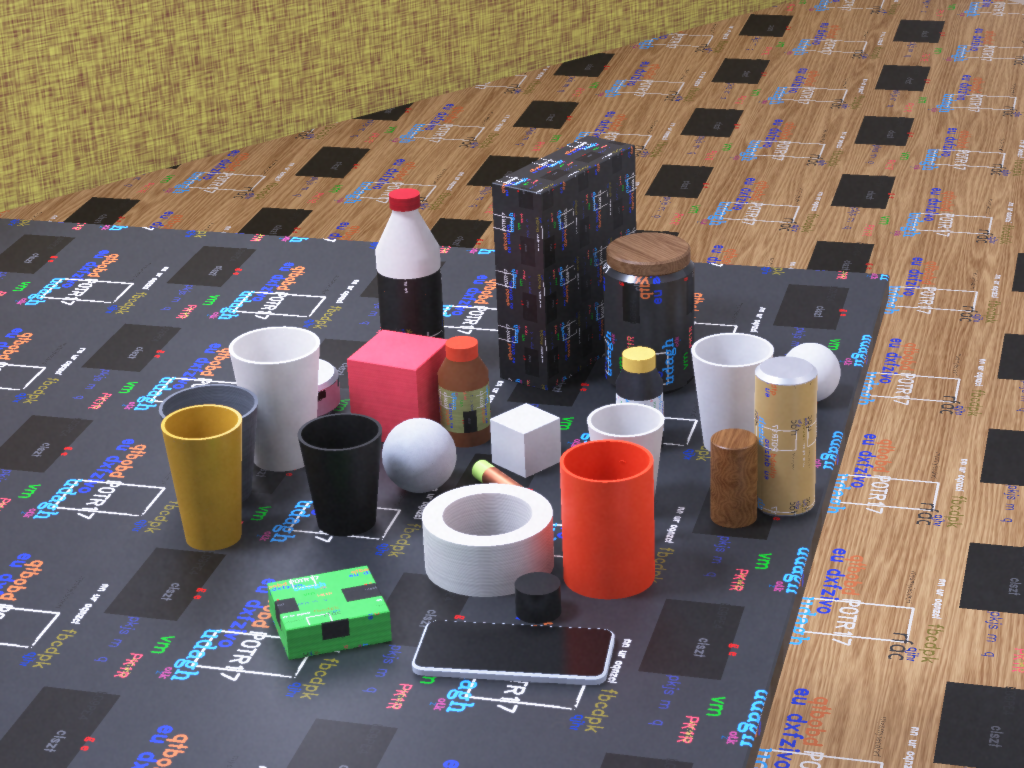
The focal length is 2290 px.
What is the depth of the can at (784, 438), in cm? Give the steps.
Actual size ≈ 14.1 cm
Endpoints: (783, 517), (786, 356)
Size in the image = √((786 - 783)² + (517 - 356)²) = 161 px
Distance = focal length · actual size / size in the image = 2290 · 14.1 / 161 = 200.6 cm
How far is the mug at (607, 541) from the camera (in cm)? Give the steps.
Actual size ≈ 13.1 cm
Endpoints: (606, 440), (608, 598)
Size in the image = √((608 - 606)² + (598 - 440)²) = 158 px
Distance = focal length · actual size / size in the image = 2290 · 13.1 / 158 = 189.9 cm
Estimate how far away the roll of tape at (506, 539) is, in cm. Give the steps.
Actual size ≈ 10.6 cm
Endpoints: (424, 542), (552, 538)
Size in the image = √((552 - 424)² + (542 - 538)²) = 128 px
Distance = focal length · actual size / size in the image = 2290 · 10.6 / 128 = 189.6 cm
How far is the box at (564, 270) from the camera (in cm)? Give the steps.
Actual size ≈ 22.9 cm
Endpoints: (564, 147), (564, 380)
Size in the image = 380 - 147 = 233 px
Distance = focal length · actual size / size in the image = 2290 · 22.9 / 233 = 225.1 cm
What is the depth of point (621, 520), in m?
1.844
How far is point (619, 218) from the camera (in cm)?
227.2
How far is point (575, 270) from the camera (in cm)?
222.8
